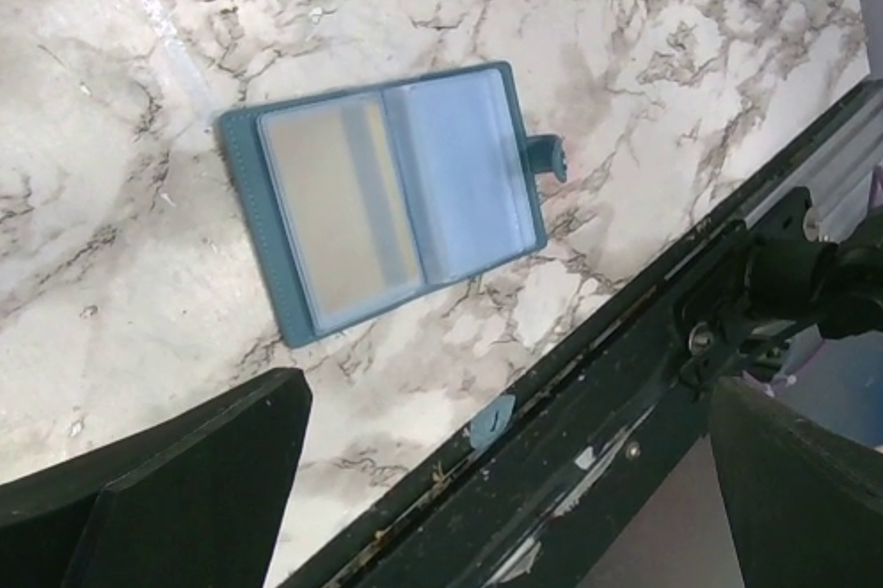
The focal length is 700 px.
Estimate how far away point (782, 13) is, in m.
0.554
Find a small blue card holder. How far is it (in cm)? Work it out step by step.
Location: (386, 192)
Edge pixels: (373, 85), (436, 289)
Apparent size = √((436 − 373)² + (289 − 85)²) = 214 px
True size ≈ 10.1 cm
Distance = focal length × true size / apparent size = 700 × 10.1 / 214 = 33.0 cm
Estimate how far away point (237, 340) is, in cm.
29.5
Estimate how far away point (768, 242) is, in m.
0.535
